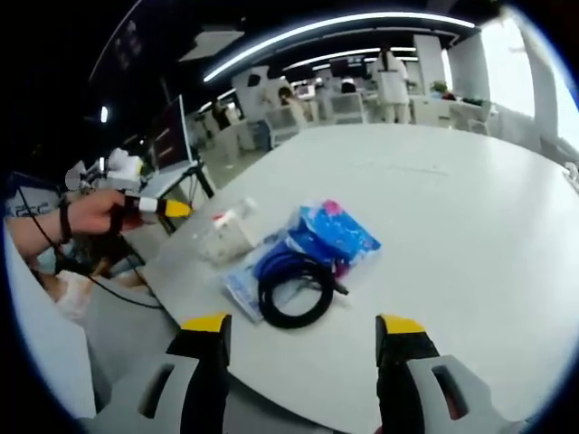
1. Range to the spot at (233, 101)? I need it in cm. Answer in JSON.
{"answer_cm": 351.7}
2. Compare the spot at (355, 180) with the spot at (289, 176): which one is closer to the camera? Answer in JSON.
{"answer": "spot at (355, 180)"}
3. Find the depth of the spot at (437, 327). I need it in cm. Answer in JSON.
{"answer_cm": 16.3}
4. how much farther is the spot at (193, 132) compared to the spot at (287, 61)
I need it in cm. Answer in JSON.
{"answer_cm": 107.7}
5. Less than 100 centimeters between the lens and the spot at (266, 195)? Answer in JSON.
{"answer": true}
